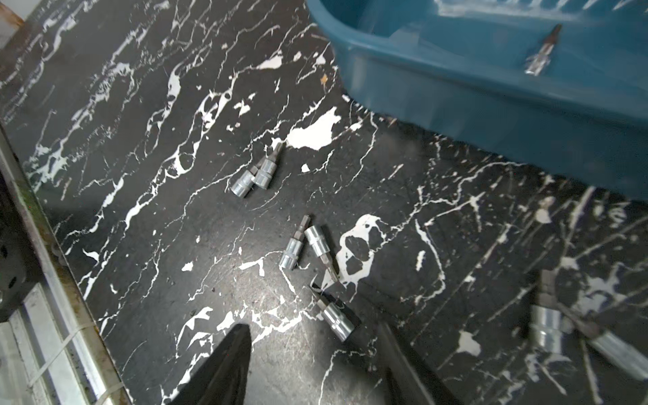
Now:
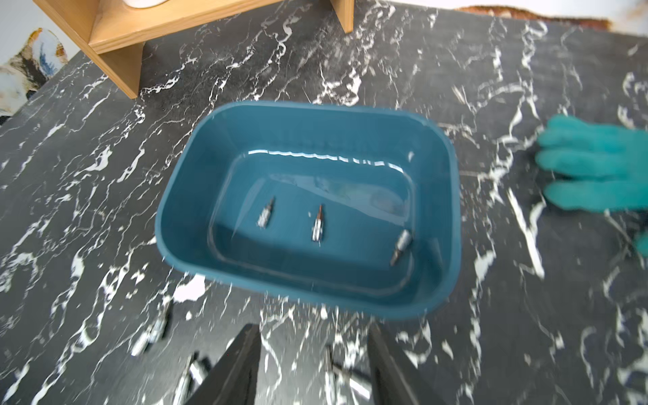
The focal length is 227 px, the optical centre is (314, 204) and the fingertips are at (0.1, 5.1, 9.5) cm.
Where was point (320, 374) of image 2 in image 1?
[521, 303]
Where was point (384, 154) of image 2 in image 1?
out of view
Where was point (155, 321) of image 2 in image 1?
[261, 163]
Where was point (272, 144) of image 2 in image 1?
out of view
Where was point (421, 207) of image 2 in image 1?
out of view
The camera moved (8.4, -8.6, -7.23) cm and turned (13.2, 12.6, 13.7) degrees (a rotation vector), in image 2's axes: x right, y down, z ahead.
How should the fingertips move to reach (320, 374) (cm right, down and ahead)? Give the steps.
In image 1: (521, 303)
Lens distortion: small
Corrected for the turn = (521, 303) rotated by (-13.2, -12.6, -13.7) degrees = (479, 303)
Parallax in x = 479 - 320 = 159 px
Pixels from centre = 479 - 314 = 165 px
Depth = (focal length * move right - pixels from centre * move ahead) / parallax = (227 * 8.4 - 165 * (-7.23)) / 159 = (1906.8 - (-1192.95)) / 159 = 3099.75 / 159 = 19.5 cm
Right of the camera ~ 0.6 cm
Down from the camera ~ 13.6 cm
Offset = (right, down, depth) - fingertips = (0.6, 13.6, 19.5) - (0.1, 5.1, 9.5) = (0.5, 8.5, 10.0) cm
If I closed now, would that point be between the fingertips? no
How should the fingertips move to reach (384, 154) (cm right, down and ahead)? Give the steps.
In image 1: out of view, so can't triangulate
Depth ~ 24.8 cm
Right of the camera ~ 7.7 cm
Down from the camera ~ -5.2 cm
Offset = (right, down, depth) - fingertips = (7.7, -5.2, 24.8) - (0.1, 5.1, 9.5) = (7.6, -10.3, 15.3) cm
If I closed now, would that point be between the fingertips? no
